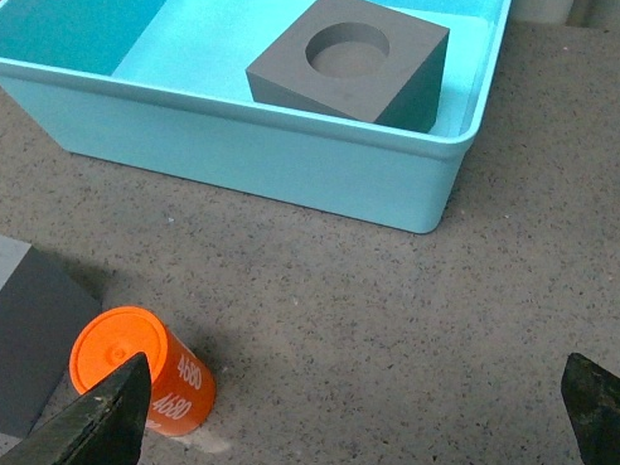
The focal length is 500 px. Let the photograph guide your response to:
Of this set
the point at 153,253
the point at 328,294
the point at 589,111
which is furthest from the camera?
the point at 589,111

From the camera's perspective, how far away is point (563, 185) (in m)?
0.33

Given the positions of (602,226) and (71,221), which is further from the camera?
(71,221)

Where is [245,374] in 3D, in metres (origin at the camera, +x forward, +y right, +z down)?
(0.285, -0.037, 0.082)

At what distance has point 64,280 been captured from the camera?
28.5 cm

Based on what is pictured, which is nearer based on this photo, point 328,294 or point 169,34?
point 328,294

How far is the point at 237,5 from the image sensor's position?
0.47 m

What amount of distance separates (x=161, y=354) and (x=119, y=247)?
14.7 cm

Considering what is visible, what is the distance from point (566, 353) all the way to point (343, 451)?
0.13 m

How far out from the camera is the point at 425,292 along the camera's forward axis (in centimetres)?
30.1

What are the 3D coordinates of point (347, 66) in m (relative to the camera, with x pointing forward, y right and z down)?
(0.308, 0.022, -0.101)

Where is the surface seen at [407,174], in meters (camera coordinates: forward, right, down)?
(0.266, 0.051, -0.030)

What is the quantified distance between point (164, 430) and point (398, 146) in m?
0.19

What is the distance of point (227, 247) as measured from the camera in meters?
0.33

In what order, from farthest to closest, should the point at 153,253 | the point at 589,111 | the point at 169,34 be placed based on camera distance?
the point at 169,34 > the point at 589,111 > the point at 153,253

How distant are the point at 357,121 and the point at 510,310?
5.66 inches

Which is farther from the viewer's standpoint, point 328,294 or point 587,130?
point 587,130

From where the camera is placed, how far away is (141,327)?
0.736ft

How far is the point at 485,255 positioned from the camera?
311 mm

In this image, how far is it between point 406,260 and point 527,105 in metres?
0.16

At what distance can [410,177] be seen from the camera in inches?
10.51

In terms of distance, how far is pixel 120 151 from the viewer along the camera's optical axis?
0.36 metres

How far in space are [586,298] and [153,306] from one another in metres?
0.26
